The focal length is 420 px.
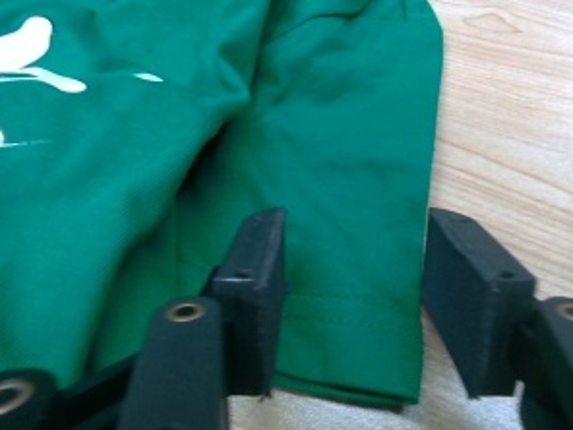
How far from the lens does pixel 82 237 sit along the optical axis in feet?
0.336

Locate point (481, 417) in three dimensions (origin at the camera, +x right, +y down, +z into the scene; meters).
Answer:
(0.044, 0.046, 0.092)

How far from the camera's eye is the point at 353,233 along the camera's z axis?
99 mm

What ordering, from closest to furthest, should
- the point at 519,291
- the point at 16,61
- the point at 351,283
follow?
the point at 519,291 → the point at 351,283 → the point at 16,61

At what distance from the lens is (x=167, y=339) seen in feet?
0.204

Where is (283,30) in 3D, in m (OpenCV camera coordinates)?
(-0.001, -0.069, 0.157)

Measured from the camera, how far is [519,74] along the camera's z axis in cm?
14.0

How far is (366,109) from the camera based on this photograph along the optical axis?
12.6 centimetres

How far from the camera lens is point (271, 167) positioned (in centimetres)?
11.6

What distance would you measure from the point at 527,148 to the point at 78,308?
0.131 m

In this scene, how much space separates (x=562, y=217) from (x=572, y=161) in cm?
2.1

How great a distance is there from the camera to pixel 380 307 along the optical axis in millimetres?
89

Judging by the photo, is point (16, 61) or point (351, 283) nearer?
point (351, 283)

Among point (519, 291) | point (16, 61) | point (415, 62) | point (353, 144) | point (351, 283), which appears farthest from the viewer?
point (16, 61)

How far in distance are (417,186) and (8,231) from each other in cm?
10.1

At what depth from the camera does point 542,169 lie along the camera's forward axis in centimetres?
12.1

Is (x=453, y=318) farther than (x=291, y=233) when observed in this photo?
No

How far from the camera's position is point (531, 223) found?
0.113m

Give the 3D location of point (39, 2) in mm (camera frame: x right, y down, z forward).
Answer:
(-102, -88, 182)

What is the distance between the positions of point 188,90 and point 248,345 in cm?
9.6

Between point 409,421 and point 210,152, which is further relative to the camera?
point 210,152

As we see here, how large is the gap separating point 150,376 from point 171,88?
0.107 metres

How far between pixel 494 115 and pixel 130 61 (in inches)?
5.13
